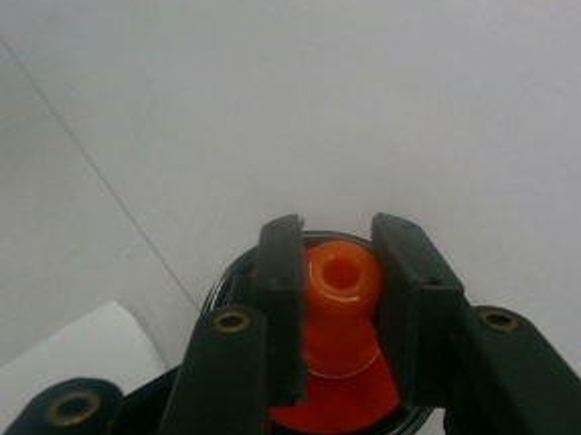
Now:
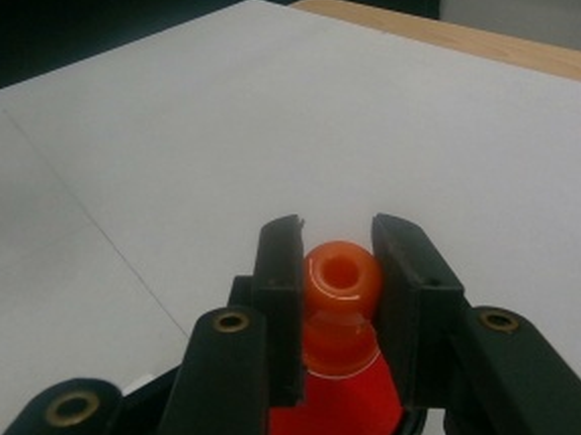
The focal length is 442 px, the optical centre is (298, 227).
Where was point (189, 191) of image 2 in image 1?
[172, 88]
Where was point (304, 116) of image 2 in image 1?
[314, 14]
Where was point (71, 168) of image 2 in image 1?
[30, 45]
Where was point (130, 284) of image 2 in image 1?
[96, 191]
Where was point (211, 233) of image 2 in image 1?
[196, 141]
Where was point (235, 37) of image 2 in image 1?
out of view
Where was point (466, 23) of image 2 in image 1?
out of view
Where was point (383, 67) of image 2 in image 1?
out of view
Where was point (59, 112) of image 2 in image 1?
out of view
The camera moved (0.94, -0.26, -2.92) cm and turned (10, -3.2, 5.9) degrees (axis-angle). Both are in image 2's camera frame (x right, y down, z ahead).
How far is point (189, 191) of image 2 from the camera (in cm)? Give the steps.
In image 1: (172, 88)
Lens distortion: small
Corrected for the turn = (172, 88) rotated by (-10, 3.2, -5.9) degrees = (193, 182)
Shift in y = 182 - 191 = -9 px, too small to triangulate
Estimated depth ~ 25.1 cm
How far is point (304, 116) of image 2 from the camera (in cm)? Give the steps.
In image 1: (314, 14)
Lens distortion: small
Corrected for the turn = (314, 14) rotated by (-10, 3.2, -5.9) degrees = (320, 100)
Shift in x = 320 - 304 = 16 px
Pixels from centre = 320 - 298 = 22 px
Depth = (focal length * move right - pixels from centre * move ahead) / shift = (442 * 0.94 - 22 * (-2.92)) / 16 = (415.48 - (-64.24)) / 16 = 479.72 / 16 = 30.0 cm
